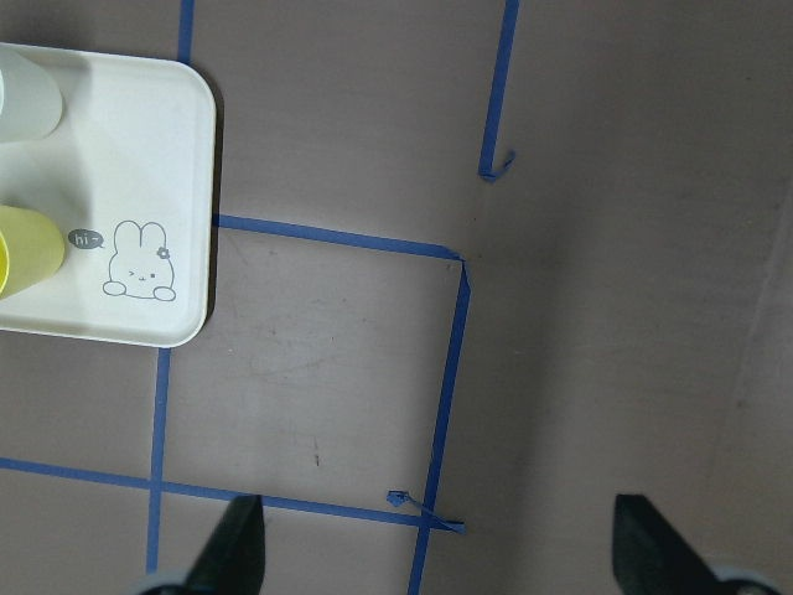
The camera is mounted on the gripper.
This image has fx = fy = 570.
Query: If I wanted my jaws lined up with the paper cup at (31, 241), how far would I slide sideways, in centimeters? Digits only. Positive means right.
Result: -28.2
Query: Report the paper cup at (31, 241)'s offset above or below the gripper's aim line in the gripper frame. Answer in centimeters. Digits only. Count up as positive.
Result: +7.1
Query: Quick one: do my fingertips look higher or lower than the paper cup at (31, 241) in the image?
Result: lower
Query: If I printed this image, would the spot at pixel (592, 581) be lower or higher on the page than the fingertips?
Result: lower
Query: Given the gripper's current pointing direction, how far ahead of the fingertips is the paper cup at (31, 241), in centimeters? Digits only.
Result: 26.4
